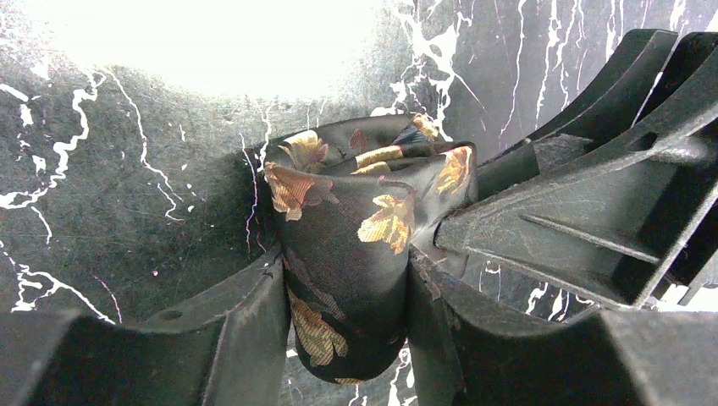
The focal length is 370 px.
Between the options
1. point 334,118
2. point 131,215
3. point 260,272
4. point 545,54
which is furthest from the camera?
point 545,54

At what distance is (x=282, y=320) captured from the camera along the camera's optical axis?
118mm

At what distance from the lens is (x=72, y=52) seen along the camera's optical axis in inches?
4.48

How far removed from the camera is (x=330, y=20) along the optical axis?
15.2 cm

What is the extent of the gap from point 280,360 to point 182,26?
11.9 cm

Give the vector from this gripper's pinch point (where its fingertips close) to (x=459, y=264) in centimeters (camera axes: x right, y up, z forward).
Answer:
(5.2, -0.9, 2.2)

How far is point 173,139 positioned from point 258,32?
0.170ft

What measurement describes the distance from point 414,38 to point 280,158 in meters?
0.097

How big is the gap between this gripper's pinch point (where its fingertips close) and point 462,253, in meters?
0.052

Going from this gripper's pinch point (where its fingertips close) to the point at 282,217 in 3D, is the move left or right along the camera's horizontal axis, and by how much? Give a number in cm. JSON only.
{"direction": "left", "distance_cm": 1.9}

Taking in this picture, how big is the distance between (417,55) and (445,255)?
0.097 metres

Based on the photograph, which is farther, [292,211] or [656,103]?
[656,103]

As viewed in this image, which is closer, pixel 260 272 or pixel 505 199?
pixel 260 272

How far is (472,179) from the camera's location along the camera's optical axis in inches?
6.07

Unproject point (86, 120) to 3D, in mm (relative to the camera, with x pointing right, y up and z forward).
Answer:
(-89, 29, 121)

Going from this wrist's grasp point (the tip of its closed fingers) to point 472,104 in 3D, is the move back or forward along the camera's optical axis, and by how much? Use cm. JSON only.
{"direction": "forward", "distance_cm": 5.5}

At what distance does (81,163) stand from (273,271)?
0.255 ft

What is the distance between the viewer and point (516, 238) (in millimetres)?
153

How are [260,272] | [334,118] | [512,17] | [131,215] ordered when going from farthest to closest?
[512,17] → [334,118] → [131,215] → [260,272]

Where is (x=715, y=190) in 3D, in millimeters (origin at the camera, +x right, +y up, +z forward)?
(119, 5, 119)

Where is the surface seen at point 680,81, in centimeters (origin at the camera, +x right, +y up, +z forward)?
(13.0, 5.0, 14.3)

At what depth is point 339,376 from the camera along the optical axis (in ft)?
0.408

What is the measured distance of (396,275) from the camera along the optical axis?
4.51 inches

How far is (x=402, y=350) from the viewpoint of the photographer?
0.236m

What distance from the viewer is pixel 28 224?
0.121m
